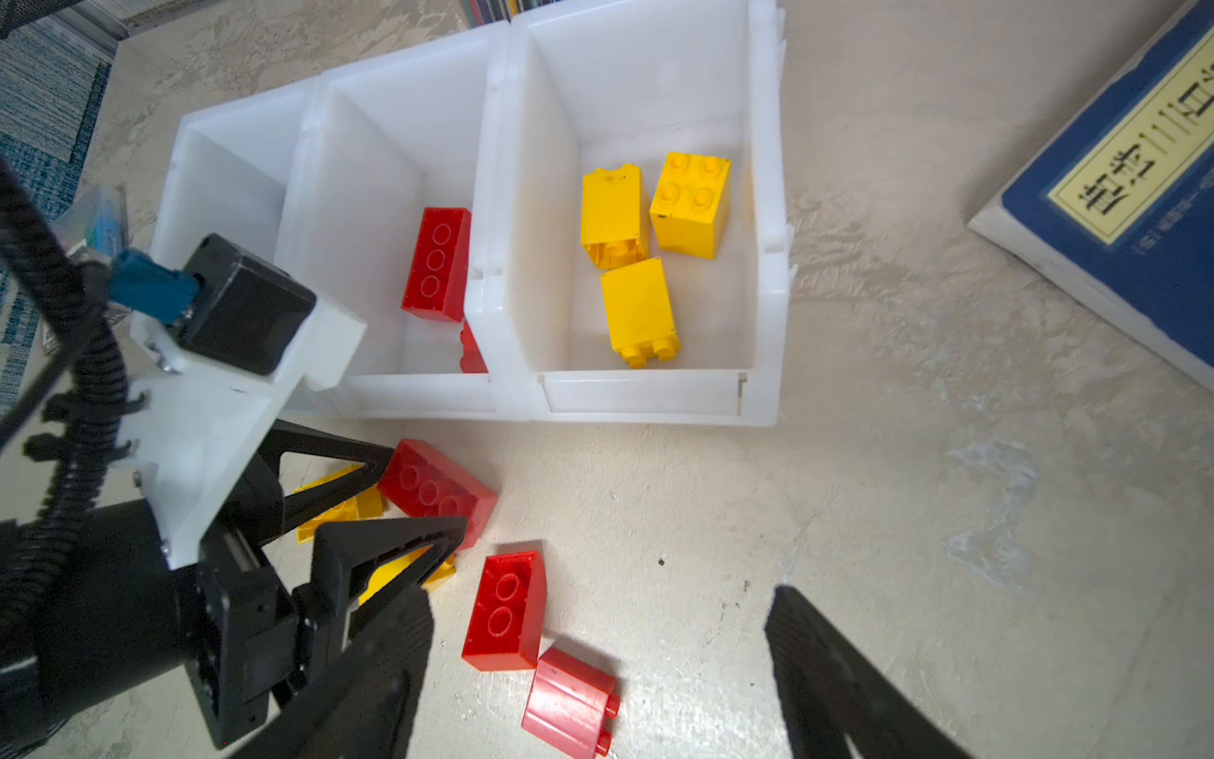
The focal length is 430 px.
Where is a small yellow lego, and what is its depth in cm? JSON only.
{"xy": [689, 209], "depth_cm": 20.5}
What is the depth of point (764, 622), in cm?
20.2
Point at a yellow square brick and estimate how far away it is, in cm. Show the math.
Location: (613, 214)
Endpoints: (581, 221), (646, 213)
Size in pixels = sqrt((646 - 581)^2 + (221 - 213)^2) = 65 px
Physical size: about 3.5 cm
Depth = focal length * physical size / size in pixels = 430 * 3.5 / 65 = 23.2 cm
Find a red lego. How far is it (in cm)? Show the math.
Location: (512, 594)
Endpoints: (474, 605), (543, 617)
Size in pixels = sqrt((543 - 474)^2 + (617 - 605)^2) = 70 px
Physical size: about 3.6 cm
Depth = focal length * physical size / size in pixels = 430 * 3.6 / 70 = 22.1 cm
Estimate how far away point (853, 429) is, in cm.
20.6
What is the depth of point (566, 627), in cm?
22.9
